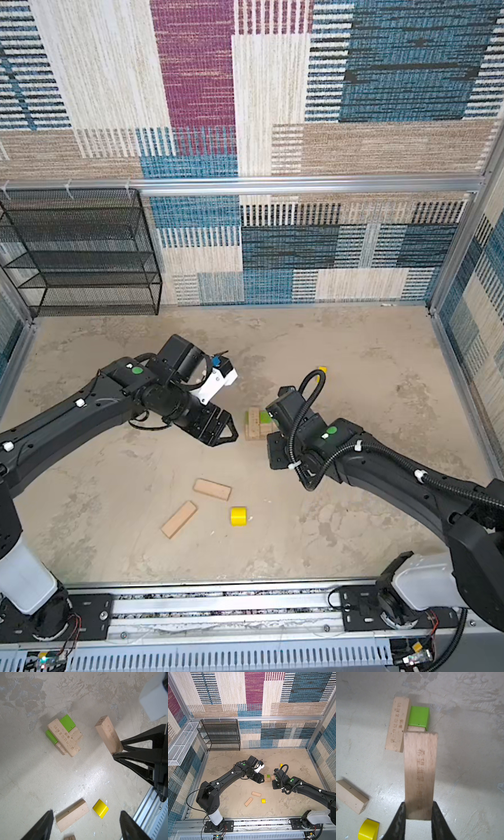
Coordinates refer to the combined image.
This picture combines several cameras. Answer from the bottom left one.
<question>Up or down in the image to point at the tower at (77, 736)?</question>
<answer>Up.</answer>
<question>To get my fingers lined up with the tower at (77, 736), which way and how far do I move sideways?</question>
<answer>2.0 cm to the left.</answer>
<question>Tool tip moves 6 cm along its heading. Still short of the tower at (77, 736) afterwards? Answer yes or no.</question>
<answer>Yes.</answer>
